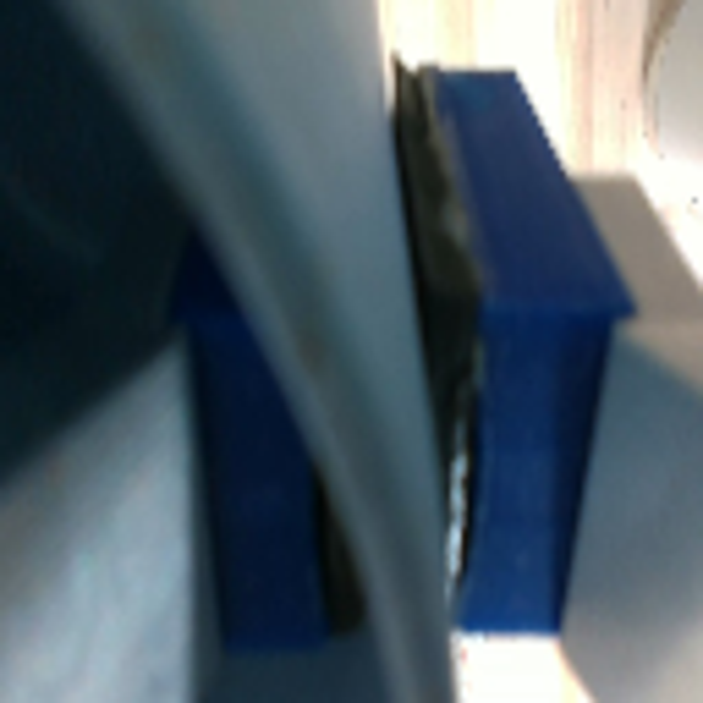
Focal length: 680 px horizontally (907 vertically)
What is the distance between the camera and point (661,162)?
It's about 0.591 meters away.
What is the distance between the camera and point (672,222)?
It's about 0.611 meters away.
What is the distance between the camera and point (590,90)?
It's about 0.562 meters away.
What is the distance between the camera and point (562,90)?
It's about 0.558 meters away.
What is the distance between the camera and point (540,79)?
It's about 0.552 meters away.
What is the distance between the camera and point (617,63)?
It's about 0.558 meters away.
